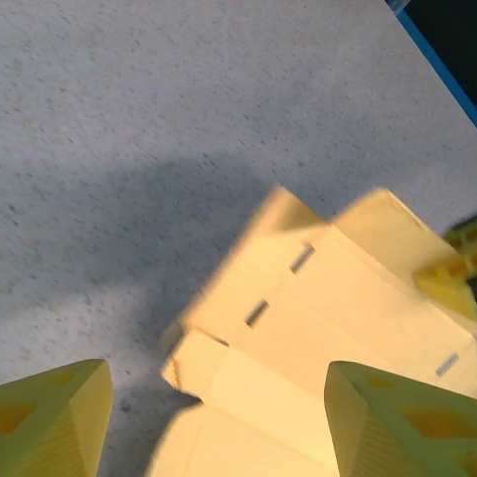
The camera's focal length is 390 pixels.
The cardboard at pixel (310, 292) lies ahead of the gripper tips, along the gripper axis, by 13.8cm.
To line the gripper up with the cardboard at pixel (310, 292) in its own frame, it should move 5.9cm to the right and 7.1cm down.
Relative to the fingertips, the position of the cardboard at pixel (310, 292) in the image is higher.
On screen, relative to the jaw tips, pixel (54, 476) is lower.
